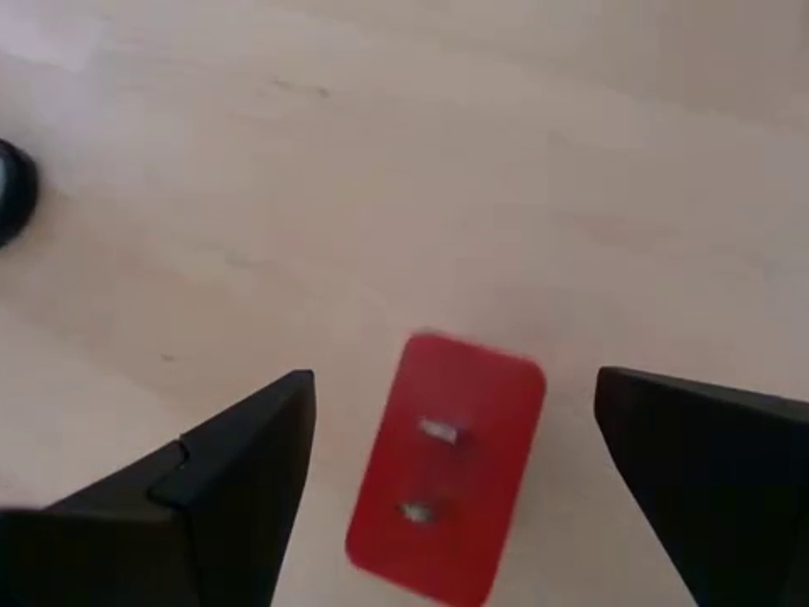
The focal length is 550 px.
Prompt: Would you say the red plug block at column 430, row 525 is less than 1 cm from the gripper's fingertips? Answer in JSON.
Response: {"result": false}

